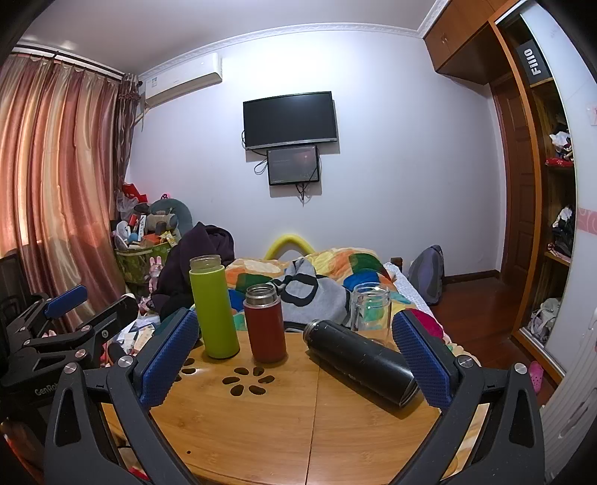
<question>the black cup at pixel x=360, y=362 or the tall green cup at pixel x=213, y=307 nearer to camera
Answer in a sentence.</question>
<answer>It looks like the black cup is nearer.</answer>
<question>How far is the wooden table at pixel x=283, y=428 away from the black cup at pixel x=360, y=362, in centimetres? Tell me briefly.</question>
<answer>Roughly 13.1 centimetres in a straight line.</answer>
<question>The shorter red cup at pixel x=266, y=324 less wide than 10 centimetres?</question>
<answer>Yep.</answer>
<question>Measure the shorter red cup at pixel x=266, y=324 to the tall green cup at pixel x=213, y=307, straight line. Answer in centimetres. Tell me briefly.</question>
<answer>roughly 9.2 centimetres</answer>
